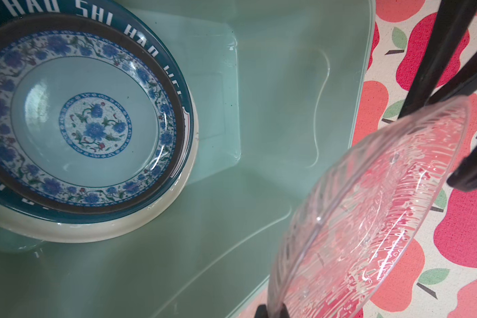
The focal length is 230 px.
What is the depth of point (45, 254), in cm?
23.7
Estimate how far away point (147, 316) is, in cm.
21.2
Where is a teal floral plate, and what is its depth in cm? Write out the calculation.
Pixel: (74, 121)
Endpoints: (20, 194), (126, 36)
Size in the image = sqrt((126 - 20)^2 + (194 - 36)^2) = 190 px
Physical size: about 14.8 cm
Distance from the camera = focal length * physical size / size in the image = 230 * 14.8 / 190 = 17.9 cm
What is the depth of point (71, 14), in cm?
17.0
